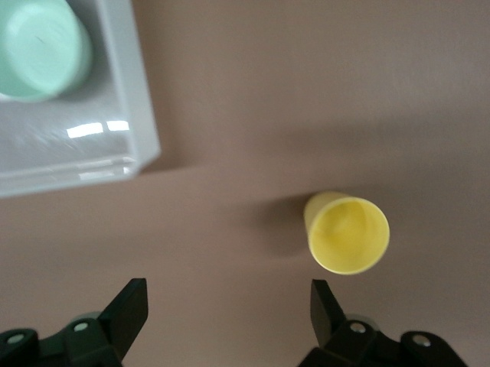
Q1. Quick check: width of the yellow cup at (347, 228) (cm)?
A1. 8.0 centimeters

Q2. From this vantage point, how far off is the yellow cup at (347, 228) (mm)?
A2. 348 millimeters

